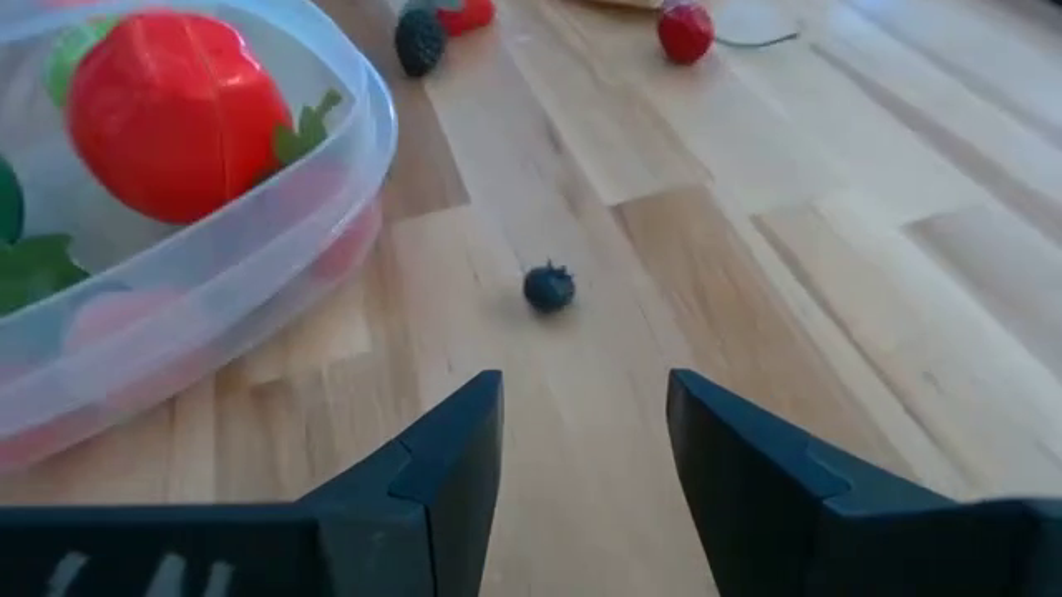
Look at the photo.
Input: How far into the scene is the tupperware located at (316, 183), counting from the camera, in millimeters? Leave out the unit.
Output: 133
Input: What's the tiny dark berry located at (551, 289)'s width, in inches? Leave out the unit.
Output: 0.6
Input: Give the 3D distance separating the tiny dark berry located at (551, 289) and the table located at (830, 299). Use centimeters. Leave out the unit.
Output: 8.6
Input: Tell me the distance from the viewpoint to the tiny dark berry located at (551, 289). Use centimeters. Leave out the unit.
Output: 16.0
